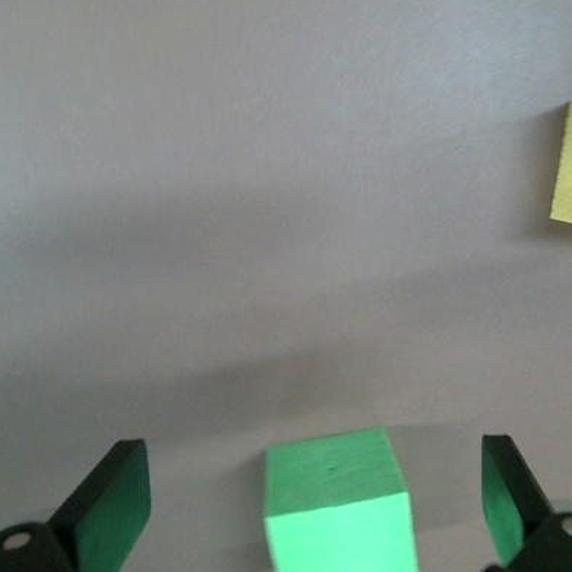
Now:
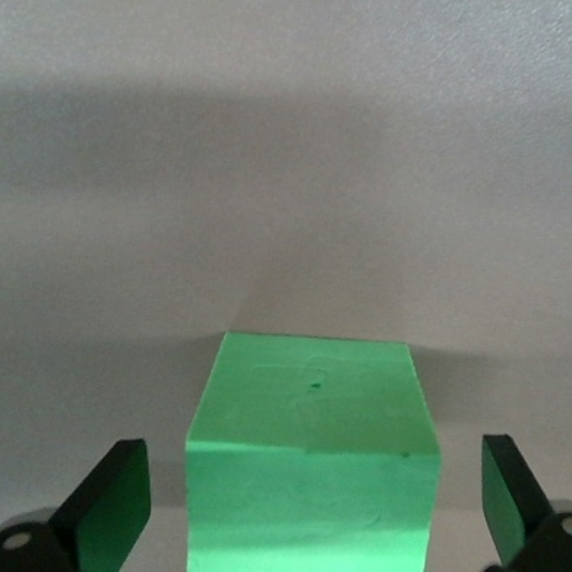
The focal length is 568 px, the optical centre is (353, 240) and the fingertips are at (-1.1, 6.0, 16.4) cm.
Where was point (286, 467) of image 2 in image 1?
[324, 521]
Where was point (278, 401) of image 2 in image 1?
[311, 483]
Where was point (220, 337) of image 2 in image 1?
[264, 452]
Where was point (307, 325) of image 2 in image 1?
[317, 431]
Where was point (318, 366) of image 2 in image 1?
[330, 456]
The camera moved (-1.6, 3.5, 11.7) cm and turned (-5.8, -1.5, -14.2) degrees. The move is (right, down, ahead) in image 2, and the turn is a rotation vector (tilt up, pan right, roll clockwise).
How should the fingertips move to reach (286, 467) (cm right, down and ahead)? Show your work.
Same point in image 1: (324, 521)
Lens distortion: small
With the camera's turn undone = (324, 521) rotated by (5.8, 1.5, 14.2) degrees = (282, 440)
Parallax in y = 440 - 467 = -27 px
Pixels from centre = 440 - 240 = 200 px
Depth = (focal length * move down - pixels from centre * move ahead) / parallax = (568 * 3.5 - 200 * 11.7) / (-27) = (1988 - 2340) / (-27) = -352 / (-27) = 13.0 cm
Right of the camera = (x - centre x) * depth / focal length = (286 - 353) * 13.0 / 568 = -1.5 cm
Down from the camera = (y - centre y) * depth / focal length = (467 - 240) * 13.0 / 568 = 5.2 cm
Offset = (right, down, depth) - fingertips = (-1.5, 5.2, 13.0) - (-1.1, 6.0, 16.4) = (-0.4, -0.8, -3.4) cm
Would closing now pinch that exact spot? maybe
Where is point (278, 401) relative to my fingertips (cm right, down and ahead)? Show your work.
Same point in image 1: (311, 483)
Lens distortion: small
With the camera's turn undone = (311, 483) rotated by (5.8, 1.5, 14.2) degrees = (278, 403)
Parallax in y = 403 - 401 = 2 px, too small to triangulate
Depth ~ 14.9 cm
Right of the camera = (x - centre x) * depth / focal length = (278 - 353) * 14.9 / 568 = -2.0 cm
Down from the camera = (y - centre y) * depth / focal length = (401 - 240) * 14.9 / 568 = 4.2 cm
Offset = (right, down, depth) - fingertips = (-2.0, 4.2, 14.9) - (-1.1, 6.0, 16.4) = (-0.9, -1.8, -1.5) cm
Would closing now pinch that exact spot? no
